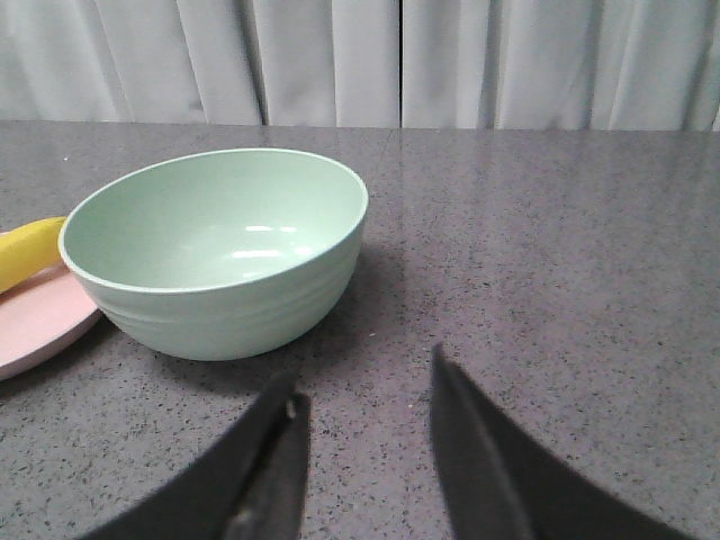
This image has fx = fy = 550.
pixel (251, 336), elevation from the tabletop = 5.2 centimeters
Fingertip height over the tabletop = 17.5 centimeters
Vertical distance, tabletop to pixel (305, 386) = 0.0 centimeters
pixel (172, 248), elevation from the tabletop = 3.7 centimeters
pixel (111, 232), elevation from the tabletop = 7.1 centimeters
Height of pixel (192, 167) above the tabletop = 9.1 centimeters
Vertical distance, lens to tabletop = 26.5 centimeters
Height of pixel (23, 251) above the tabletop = 3.8 centimeters
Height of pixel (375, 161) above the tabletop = 0.0 centimeters
